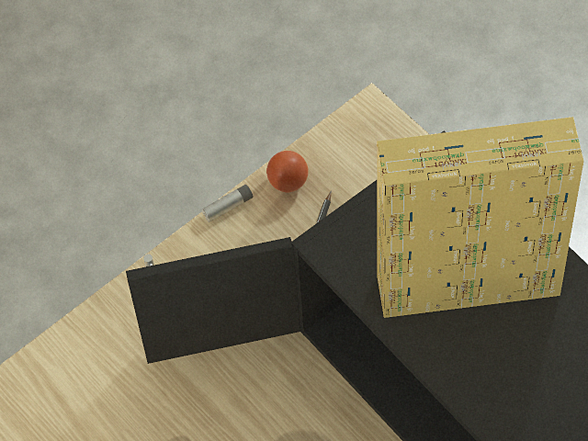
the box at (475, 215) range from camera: 7 ft
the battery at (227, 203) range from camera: 8 ft
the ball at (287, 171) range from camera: 8 ft
